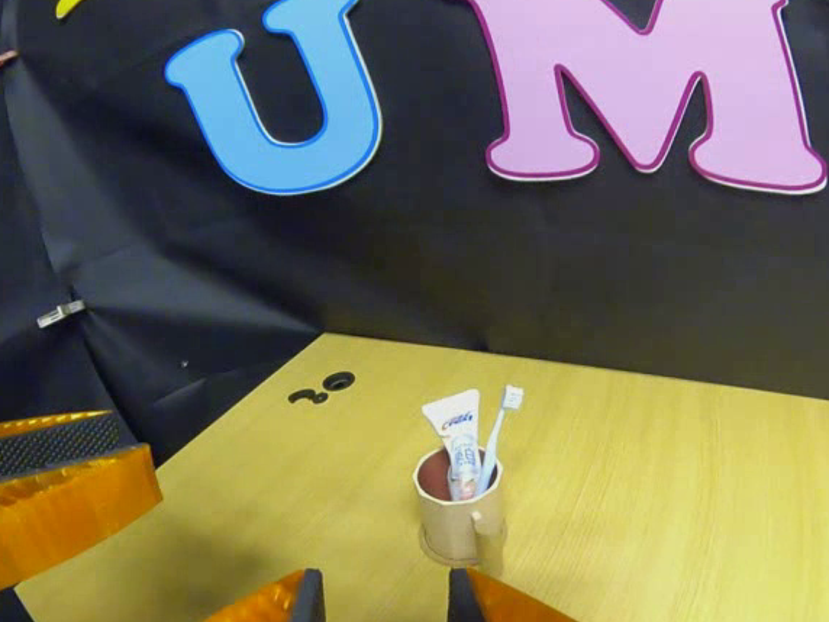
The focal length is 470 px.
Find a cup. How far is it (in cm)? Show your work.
Position in the image: (461, 525)
Edge pixels: (420, 512), (502, 508)
Size in pixels = √((502 − 420)² + (512 − 508)²) = 82 px
Physical size ≈ 7.1 cm
Distance = focal length × physical size ÷ size in pixels = 470 × 7.1 ÷ 82 = 40.7 cm
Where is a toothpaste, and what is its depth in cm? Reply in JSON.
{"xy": [454, 424], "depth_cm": 37.7}
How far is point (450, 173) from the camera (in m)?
0.486
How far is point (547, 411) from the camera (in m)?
0.575
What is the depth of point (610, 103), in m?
0.335
